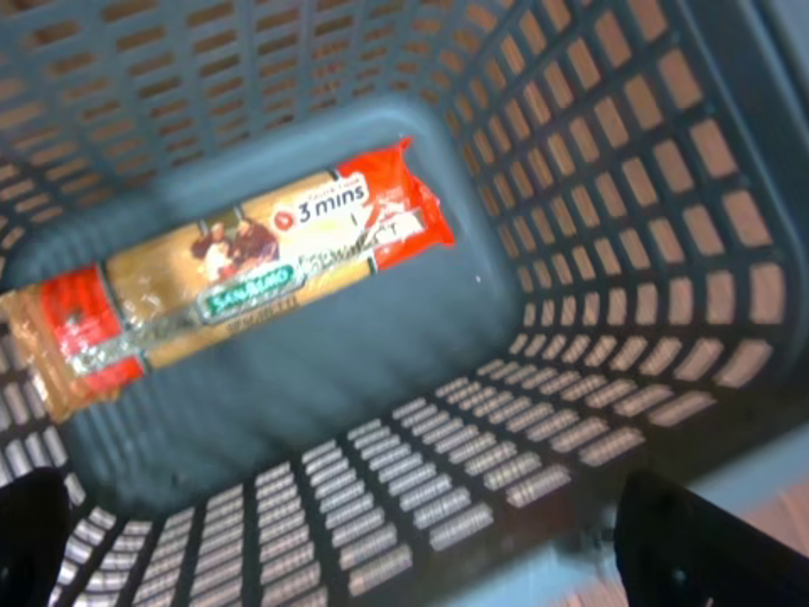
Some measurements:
the grey basket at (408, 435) approach depth from the fingertips: 206 millimetres
the orange-ended snack packet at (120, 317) approach depth from the fingertips: 267 millimetres
lateral gap from the jaws to the grey basket: Right: 47 millimetres
side offset from the fingertips to the orange-ended snack packet: Left: 150 millimetres
